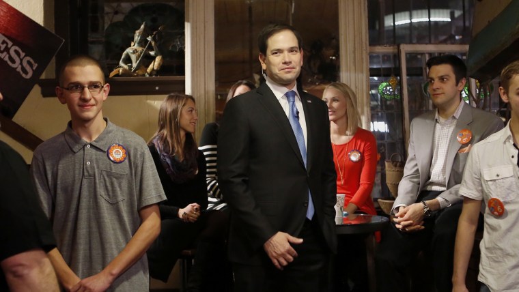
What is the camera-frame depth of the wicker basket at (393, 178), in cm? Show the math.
Edges: (394, 153), (394, 198)
Actual size across the view ≈ 37.8 cm
Size in pixels = 198 − 153 = 45 px
Focal length ≈ 560 px
Depth = focal length × actual size ÷ size in pixels = 560 × 37.8 ÷ 45 = 470.4 cm
